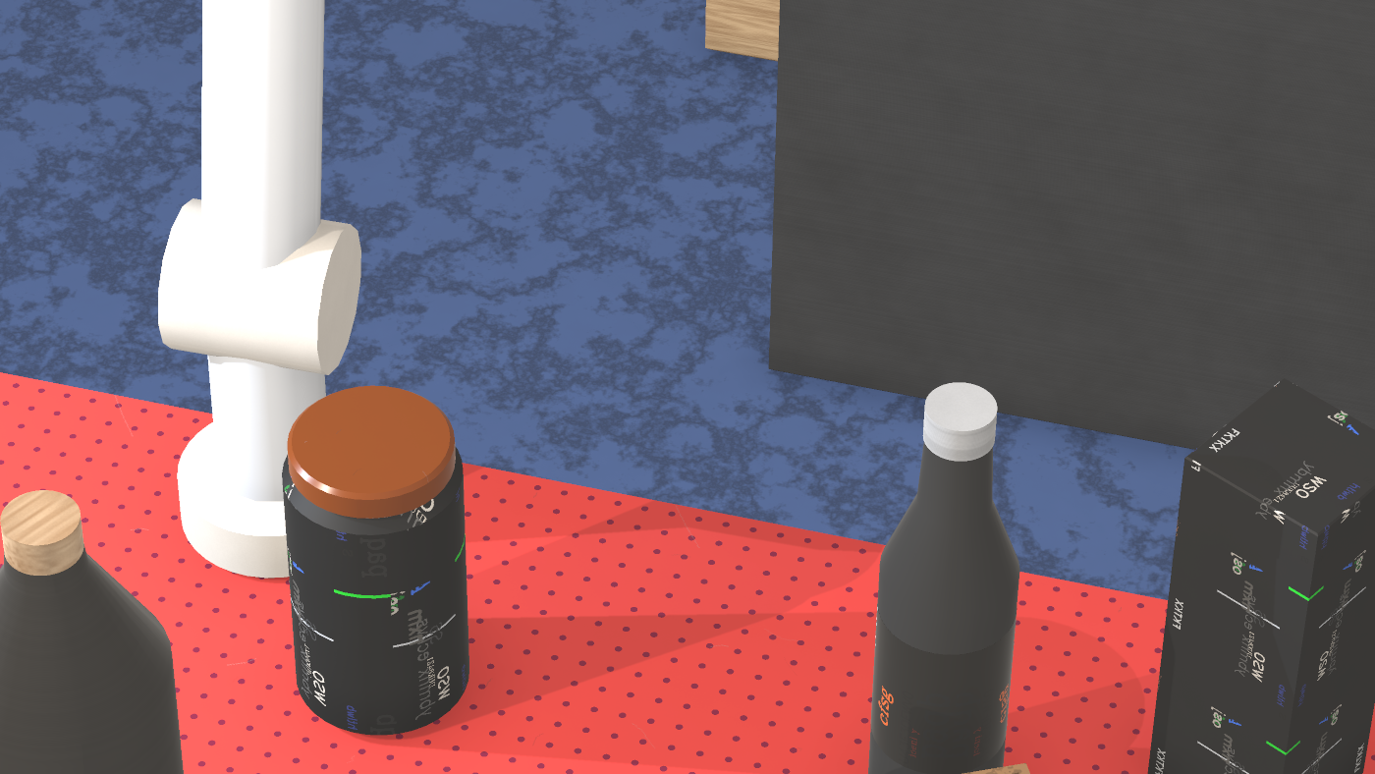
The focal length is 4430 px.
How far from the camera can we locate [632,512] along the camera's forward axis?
2.117 metres

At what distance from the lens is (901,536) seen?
6.158ft

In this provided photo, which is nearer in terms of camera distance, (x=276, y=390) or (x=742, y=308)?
(x=276, y=390)

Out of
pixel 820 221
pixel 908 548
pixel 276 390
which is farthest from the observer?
pixel 820 221

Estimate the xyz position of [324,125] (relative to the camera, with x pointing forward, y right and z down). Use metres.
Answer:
(3.725, -0.305, -0.220)

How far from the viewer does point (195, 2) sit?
3.849 meters

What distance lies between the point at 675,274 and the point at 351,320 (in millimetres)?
1560

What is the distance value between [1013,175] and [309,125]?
1.408 metres

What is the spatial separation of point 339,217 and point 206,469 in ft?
5.128

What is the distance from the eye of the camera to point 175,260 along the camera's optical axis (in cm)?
198.6

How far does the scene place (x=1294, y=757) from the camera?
6.308ft

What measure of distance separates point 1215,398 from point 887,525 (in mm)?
271

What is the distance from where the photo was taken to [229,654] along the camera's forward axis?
204.4cm

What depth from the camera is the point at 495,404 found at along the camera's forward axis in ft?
11.384

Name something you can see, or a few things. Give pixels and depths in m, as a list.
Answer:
- jar (376, 560): 1.925 m

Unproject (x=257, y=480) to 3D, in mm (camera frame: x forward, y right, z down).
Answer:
(2060, -200, 44)

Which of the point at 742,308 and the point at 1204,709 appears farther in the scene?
the point at 742,308

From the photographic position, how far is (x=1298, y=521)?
72.07 inches
